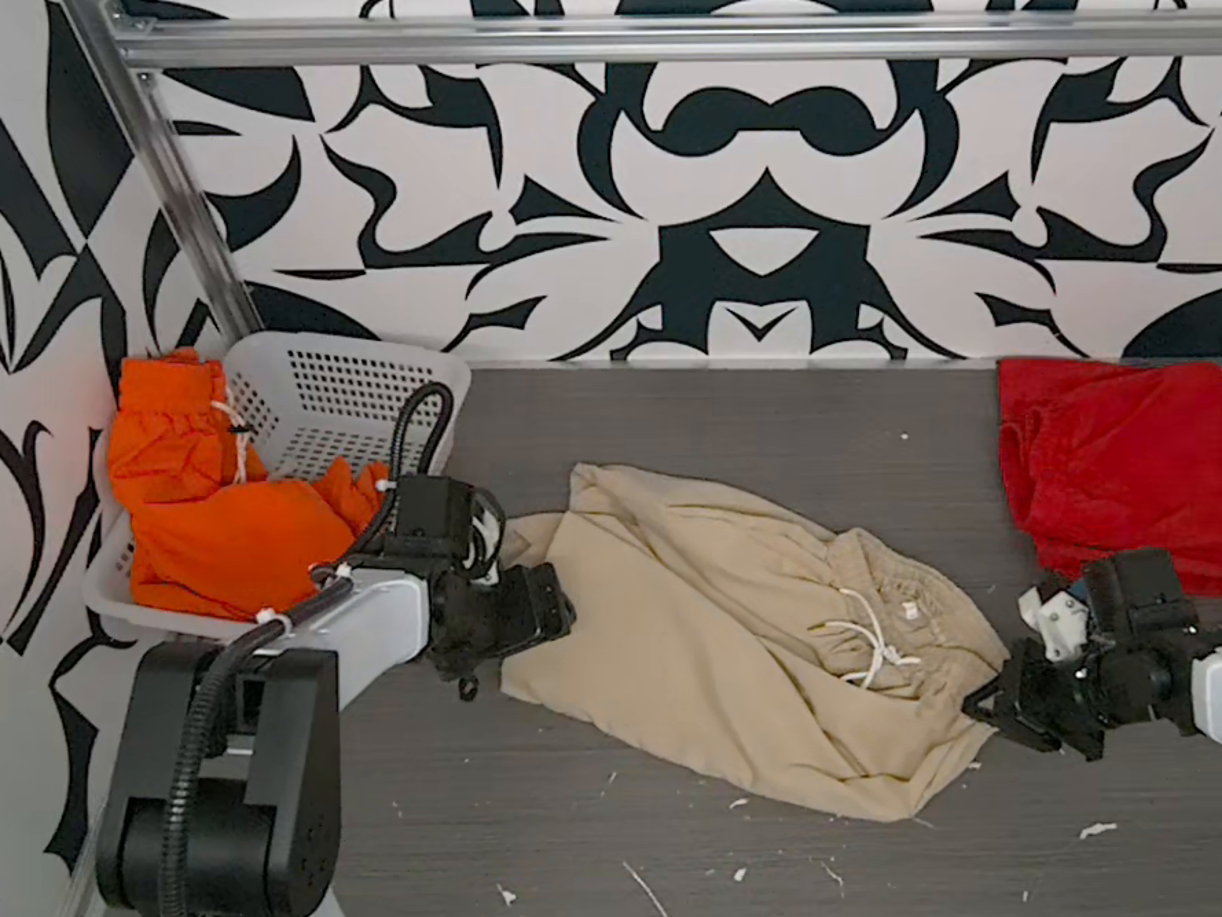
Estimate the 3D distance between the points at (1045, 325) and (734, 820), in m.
0.708
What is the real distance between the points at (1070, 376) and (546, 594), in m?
0.718
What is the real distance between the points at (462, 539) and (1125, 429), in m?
0.716
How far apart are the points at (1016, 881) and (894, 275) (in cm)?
65.9
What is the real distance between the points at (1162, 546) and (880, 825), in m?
0.326
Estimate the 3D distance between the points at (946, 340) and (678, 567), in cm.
47.9
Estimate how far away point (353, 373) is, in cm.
112.5
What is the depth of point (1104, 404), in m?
1.144
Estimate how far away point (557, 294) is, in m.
1.210
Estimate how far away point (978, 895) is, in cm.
86.0
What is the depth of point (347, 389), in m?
1.141
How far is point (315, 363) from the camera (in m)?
1.126
